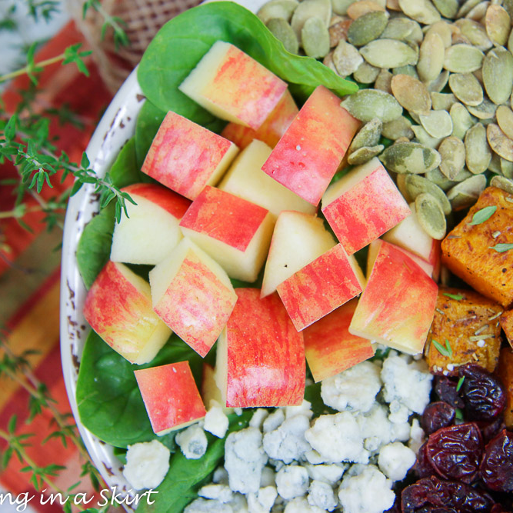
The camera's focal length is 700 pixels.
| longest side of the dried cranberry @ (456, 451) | 0.018 m |
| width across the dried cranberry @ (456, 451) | 0.012 m |
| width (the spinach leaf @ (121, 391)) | 0.029 m |
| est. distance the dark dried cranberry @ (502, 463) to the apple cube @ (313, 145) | 0.078 m |
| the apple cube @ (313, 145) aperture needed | 0.014 m |
